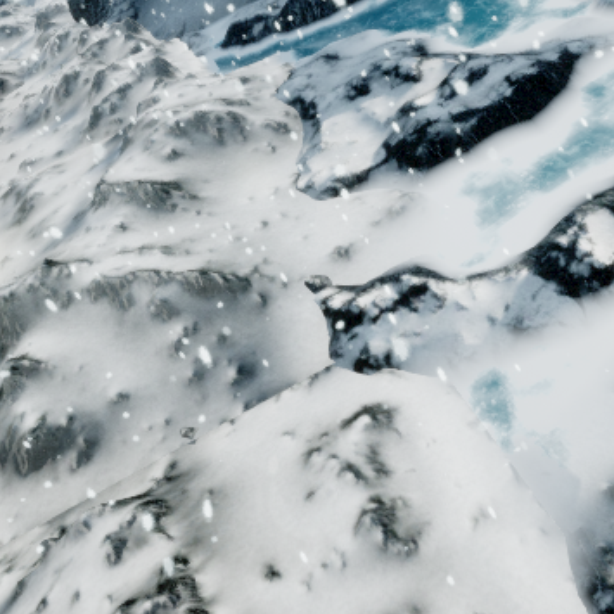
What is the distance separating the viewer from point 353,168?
725 cm

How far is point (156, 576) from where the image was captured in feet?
13.5

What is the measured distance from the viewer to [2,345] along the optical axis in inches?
275

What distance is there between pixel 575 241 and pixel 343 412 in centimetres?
258

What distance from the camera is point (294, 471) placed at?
474 centimetres

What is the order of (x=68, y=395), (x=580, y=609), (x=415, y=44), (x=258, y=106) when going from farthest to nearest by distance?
(x=258, y=106), (x=415, y=44), (x=68, y=395), (x=580, y=609)

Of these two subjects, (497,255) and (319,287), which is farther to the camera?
(319,287)

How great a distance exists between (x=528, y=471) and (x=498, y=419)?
568mm

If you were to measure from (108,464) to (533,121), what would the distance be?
19.6 ft

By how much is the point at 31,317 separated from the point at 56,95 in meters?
8.35

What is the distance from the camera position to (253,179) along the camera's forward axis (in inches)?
317

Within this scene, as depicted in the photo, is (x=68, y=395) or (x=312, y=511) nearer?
(x=312, y=511)

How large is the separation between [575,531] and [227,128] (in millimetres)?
7314

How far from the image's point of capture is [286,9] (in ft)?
37.1

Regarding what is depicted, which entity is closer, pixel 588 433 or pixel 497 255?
pixel 588 433

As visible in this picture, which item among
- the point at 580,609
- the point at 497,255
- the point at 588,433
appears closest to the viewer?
the point at 580,609

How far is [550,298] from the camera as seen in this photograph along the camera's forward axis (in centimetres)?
480

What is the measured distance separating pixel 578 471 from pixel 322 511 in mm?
1913

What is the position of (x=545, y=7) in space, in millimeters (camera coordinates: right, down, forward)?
(3667, -4587, 7767)

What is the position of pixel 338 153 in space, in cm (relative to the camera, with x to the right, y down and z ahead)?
(46, -222, 768)

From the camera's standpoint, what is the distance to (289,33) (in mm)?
11423

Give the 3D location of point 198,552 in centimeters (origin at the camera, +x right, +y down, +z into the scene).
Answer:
(-78, 177, 437)

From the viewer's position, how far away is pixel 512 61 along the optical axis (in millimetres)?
6648
